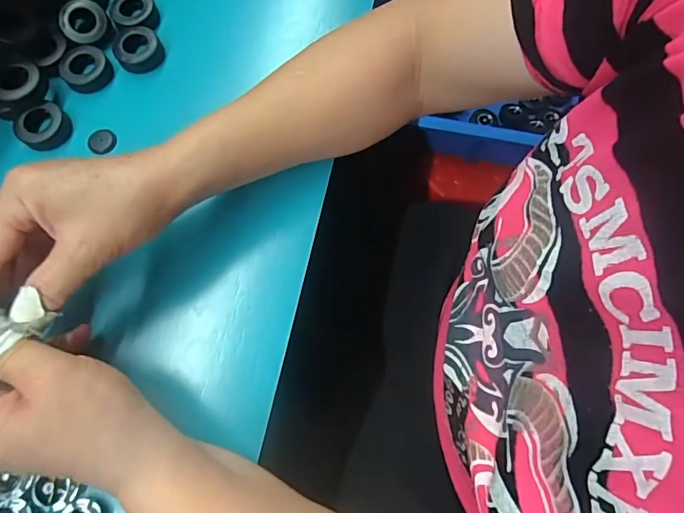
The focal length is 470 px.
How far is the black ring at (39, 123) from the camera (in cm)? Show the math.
Opposite edges: (25, 145), (62, 108)
Real size ≈ 4.0 cm
Apparent size = √((62 - 25)² + (145 - 108)²) = 52 px
Distance from the camera = focal length · real size / apparent size = 470 · 4.0 / 52 = 36.2 cm
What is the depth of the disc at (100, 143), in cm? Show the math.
Opposite edges: (87, 142), (117, 142)
Real size ≈ 2.3 cm
Apparent size = 117 - 87 = 30 px
Distance from the camera = focal length · real size / apparent size = 470 · 2.3 / 30 = 36.0 cm
